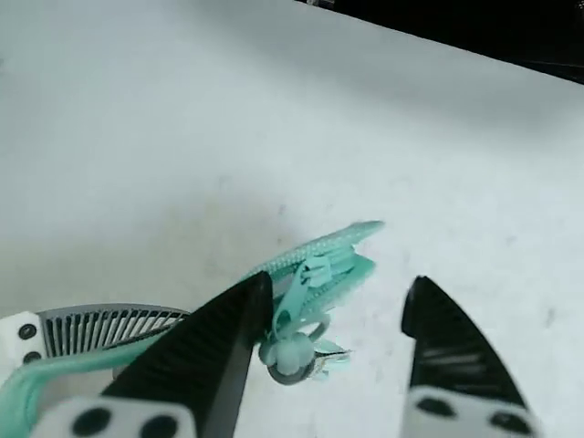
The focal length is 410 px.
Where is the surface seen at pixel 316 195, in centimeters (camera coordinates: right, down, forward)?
(1.4, -2.1, 37.2)

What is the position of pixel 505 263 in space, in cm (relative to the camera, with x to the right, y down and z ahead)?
(16.5, 3.5, 33.3)

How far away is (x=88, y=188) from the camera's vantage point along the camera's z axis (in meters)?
0.397

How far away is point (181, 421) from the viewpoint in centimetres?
7.3

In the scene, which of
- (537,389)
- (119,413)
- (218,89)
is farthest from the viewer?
(218,89)

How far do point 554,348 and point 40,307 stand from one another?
1.344 ft

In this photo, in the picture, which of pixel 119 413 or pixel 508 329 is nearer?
pixel 119 413

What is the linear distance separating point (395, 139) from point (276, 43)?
0.181 meters

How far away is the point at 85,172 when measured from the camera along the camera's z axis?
40.5 cm

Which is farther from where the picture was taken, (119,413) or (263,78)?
(263,78)

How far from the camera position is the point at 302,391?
11.97 inches

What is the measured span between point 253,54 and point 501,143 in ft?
0.893

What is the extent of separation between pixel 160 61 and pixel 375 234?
12.31 inches

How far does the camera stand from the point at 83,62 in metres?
0.475

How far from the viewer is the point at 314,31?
1.509ft

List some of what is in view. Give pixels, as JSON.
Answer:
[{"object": "small ring charm", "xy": [293, 359]}]

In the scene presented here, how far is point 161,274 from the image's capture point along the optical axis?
35.2 cm

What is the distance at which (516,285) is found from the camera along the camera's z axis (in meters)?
0.326
